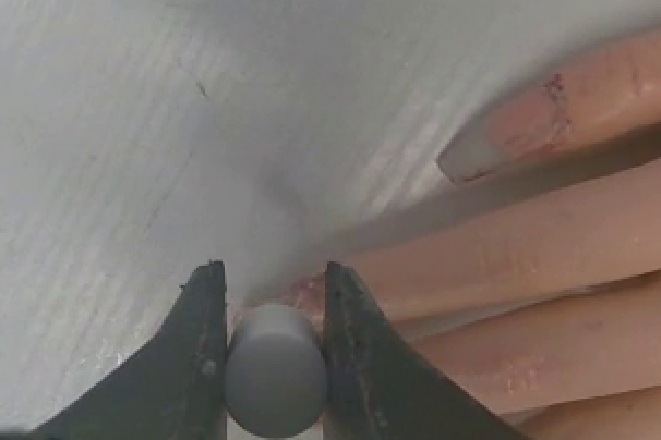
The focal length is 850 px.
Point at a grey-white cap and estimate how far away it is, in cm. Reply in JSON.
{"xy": [278, 377], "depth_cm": 11.8}
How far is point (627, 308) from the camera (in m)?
0.146
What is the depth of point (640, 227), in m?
0.144
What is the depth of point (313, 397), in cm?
11.9
